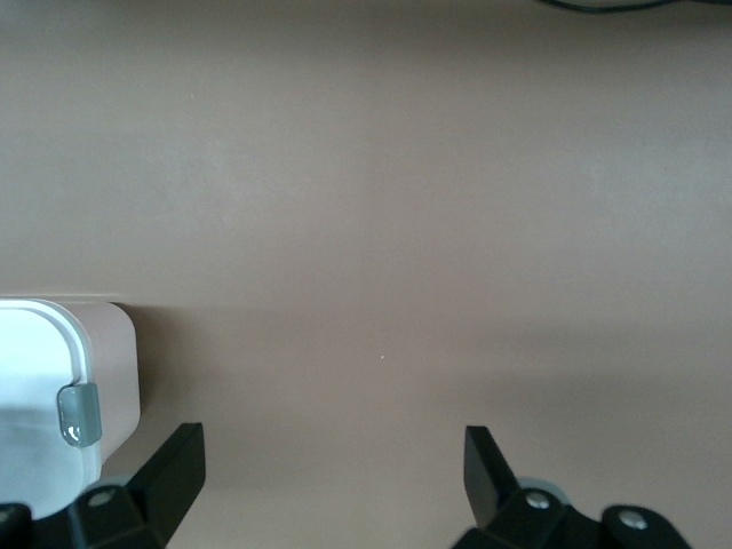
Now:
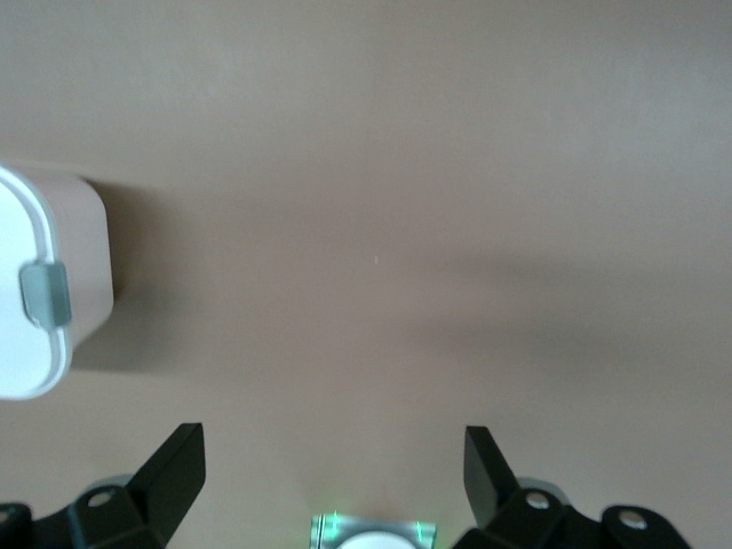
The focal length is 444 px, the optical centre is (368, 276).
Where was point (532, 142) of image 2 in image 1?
[514, 236]
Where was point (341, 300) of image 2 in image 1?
[353, 397]
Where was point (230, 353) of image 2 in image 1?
[250, 459]
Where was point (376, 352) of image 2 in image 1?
[392, 447]
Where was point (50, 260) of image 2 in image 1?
[84, 381]
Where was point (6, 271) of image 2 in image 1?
[45, 396]
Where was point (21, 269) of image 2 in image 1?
[58, 392]
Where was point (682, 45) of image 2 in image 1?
[632, 142]
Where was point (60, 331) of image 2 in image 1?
[91, 447]
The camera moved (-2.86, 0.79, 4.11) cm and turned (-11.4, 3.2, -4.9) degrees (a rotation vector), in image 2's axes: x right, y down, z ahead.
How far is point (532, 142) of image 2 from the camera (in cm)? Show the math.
Same point in image 1: (514, 236)
Lens distortion: small
With the camera's turn undone = (514, 236) rotated by (11.4, -3.2, 4.9) degrees = (498, 158)
Shift in x = 498 - 532 = -34 px
Pixels from centre = 498 - 368 = 130 px
Depth = (focal length · move right - pixels from centre · move ahead) / shift = (444 · (-2.86) - 130 · 4.11) / (-34) = (-1269.84 - 534.3) / (-34) = -1804.14 / (-34) = 53.1 cm
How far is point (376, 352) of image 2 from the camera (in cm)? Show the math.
Same point in image 1: (392, 447)
Lens distortion: small
With the camera's turn undone = (392, 447) rotated by (11.4, -3.2, 4.9) degrees = (356, 352)
Shift in x = 356 - 376 = -20 px
Pixels from centre = 356 - 368 = -12 px
Depth = (focal length · move right - pixels from centre · move ahead) / shift = (444 · (-2.86) - (-12) · 4.11) / (-20) = (-1269.84 - (-49.32)) / (-20) = -1220.52 / (-20) = 61.0 cm
